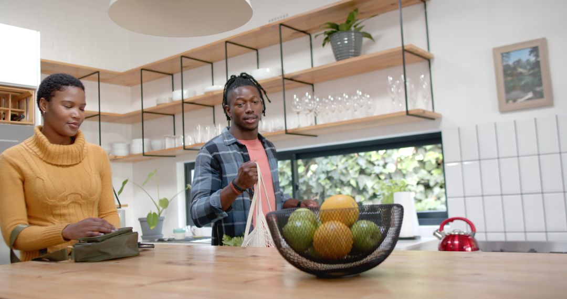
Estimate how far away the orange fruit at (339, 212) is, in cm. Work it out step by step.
Edge pixels: (319, 210), (359, 210)
Physical size ≈ 6.4 cm
Size in pixels = 359 - 319 = 40 px
Focal length ≈ 510 px
Depth = focal length * physical size / size in pixels = 510 * 6.4 / 40 = 81.6 cm
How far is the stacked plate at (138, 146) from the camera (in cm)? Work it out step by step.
Edge pixels: (129, 146), (151, 146)
Physical size ≈ 18.0 cm
Size in pixels = 151 - 129 = 22 px
Depth = focal length * physical size / size in pixels = 510 * 18.0 / 22 = 417.3 cm
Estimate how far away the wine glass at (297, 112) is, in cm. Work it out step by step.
Edge pixels: (296, 94), (297, 127)
Physical size ≈ 21.2 cm
Size in pixels = sqrt((297 - 296)^2 + (127 - 94)^2) = 33 px
Depth = focal length * physical size / size in pixels = 510 * 21.2 / 33 = 327.6 cm
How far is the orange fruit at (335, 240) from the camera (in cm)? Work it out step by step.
Edge pixels: (312, 240), (353, 240)
Physical size ≈ 6.3 cm
Size in pixels = 353 - 312 = 41 px
Depth = focal length * physical size / size in pixels = 510 * 6.3 / 41 = 78.4 cm
